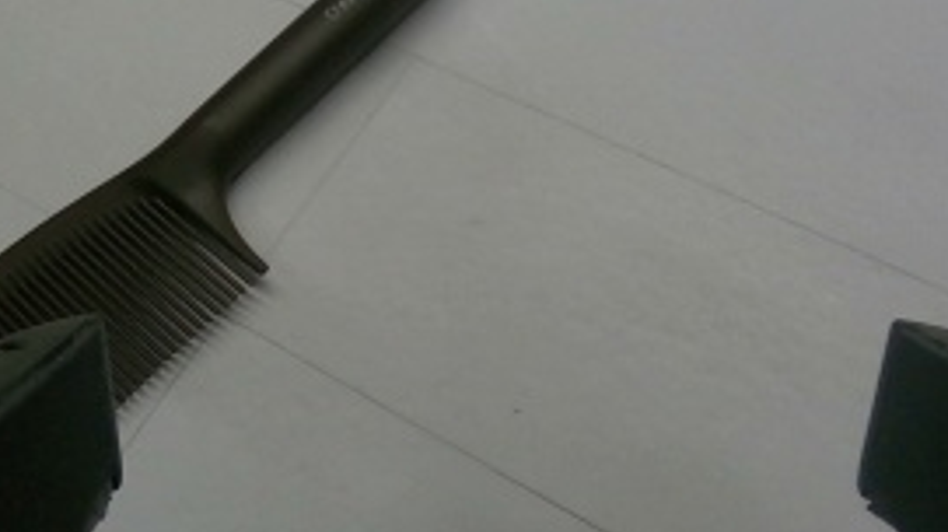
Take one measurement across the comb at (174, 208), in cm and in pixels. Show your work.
Real size ~ 4.3 cm
Edge pixels: (137, 163), (244, 292)
Size in the image = sqrt((244 - 137)**2 + (292 - 163)**2) = 168 px
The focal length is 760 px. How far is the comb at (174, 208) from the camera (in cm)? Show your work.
Distance from the camera = focal length * real size / size in the image = 760 * 4.3 / 168 = 19.5 cm
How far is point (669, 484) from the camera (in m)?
0.169
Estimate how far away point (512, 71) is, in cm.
21.5
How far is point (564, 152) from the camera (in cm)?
20.4
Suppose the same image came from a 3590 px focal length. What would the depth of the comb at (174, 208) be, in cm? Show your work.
Distance from the camera = focal length * real size / size in the image = 3590 * 4.3 / 168 = 91.9 cm
